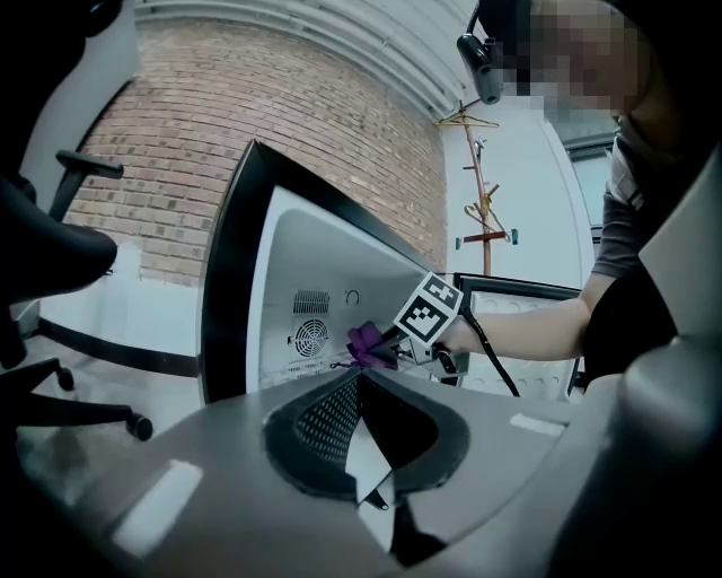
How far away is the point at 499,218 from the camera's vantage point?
1.091 metres

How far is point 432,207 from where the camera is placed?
133.9cm

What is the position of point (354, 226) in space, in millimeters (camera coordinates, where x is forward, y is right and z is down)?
(132, -5, -49)

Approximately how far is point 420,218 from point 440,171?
76.5 cm

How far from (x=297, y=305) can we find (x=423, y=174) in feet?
5.069

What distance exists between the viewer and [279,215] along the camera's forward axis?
8.5cm

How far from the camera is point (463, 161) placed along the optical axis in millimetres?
1349

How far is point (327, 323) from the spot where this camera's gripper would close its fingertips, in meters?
0.292

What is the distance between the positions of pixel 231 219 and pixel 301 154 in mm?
962

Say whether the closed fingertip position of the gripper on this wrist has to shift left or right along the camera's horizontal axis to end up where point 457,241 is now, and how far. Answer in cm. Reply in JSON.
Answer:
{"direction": "right", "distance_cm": 46.5}

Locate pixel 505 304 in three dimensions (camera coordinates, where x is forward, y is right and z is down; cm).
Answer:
(31.8, 32.8, 3.9)

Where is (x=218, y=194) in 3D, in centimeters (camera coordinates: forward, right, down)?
(54.1, -59.7, -38.7)

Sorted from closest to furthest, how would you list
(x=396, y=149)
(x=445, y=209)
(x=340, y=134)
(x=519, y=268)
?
(x=340, y=134) < (x=519, y=268) < (x=396, y=149) < (x=445, y=209)

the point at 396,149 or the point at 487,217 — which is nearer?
the point at 487,217

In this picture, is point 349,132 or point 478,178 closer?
point 478,178

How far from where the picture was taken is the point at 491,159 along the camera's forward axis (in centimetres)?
110.4

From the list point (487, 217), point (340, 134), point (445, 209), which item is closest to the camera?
point (487, 217)

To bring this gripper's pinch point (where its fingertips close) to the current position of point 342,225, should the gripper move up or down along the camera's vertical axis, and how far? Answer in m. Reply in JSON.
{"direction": "up", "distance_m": 0.099}

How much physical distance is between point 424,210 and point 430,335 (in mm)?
1329

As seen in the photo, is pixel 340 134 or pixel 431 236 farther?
pixel 431 236

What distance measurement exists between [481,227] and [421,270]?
4.621 feet

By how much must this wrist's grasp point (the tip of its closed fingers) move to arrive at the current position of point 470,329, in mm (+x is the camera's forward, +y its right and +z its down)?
(107, 150, 7)

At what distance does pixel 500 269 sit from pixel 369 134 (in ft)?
4.470

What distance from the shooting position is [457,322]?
23.1cm

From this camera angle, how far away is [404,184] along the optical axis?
1137mm

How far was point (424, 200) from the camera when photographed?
1276mm

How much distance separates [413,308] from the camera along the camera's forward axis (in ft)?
0.734
